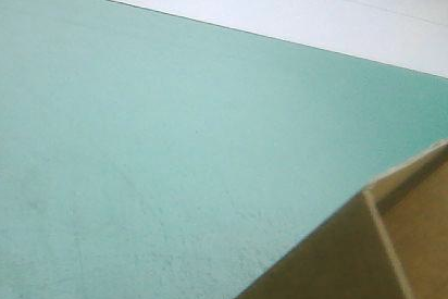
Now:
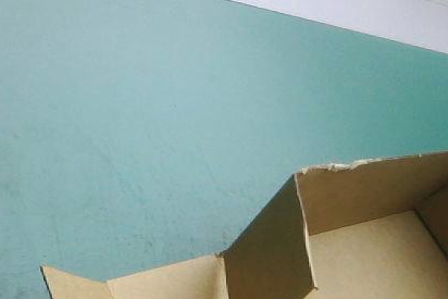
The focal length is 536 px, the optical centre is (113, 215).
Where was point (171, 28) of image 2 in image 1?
[195, 59]
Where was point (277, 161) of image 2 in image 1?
[296, 186]
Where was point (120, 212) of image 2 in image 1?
[139, 231]
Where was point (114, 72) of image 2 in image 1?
[139, 100]
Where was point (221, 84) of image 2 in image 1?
[242, 112]
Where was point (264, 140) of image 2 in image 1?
[283, 166]
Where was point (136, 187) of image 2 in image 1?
[156, 208]
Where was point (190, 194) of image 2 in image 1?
[208, 216]
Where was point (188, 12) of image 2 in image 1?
[212, 44]
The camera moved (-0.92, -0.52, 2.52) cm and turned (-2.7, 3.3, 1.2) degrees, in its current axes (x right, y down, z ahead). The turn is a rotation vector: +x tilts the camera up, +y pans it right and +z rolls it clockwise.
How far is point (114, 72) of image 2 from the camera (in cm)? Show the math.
Same point in image 1: (139, 100)
Lens distortion: small
Without the rotation = (139, 100) rotated by (2.7, -3.3, -1.2) degrees = (106, 73)
Disparity in x = 106 − 114 = -8 px, too small to triangulate
Depth by eye ≈ 52.5 cm
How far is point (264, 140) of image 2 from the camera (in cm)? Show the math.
Same point in image 1: (283, 166)
Lens distortion: small
Without the rotation = (283, 166) rotated by (2.7, -3.3, -1.2) degrees = (249, 138)
Disparity in x = 249 − 264 = -15 px
Pixels from centre = 249 − 113 = 136 px
Depth = (focal length × move right − pixels from centre × move ahead) ÷ disparity = (536 × (-0.92) − 136 × 2.52) ÷ (-15) = (-493.12 − 342.72) ÷ (-15) = -835.84 ÷ (-15) = 55.7 cm
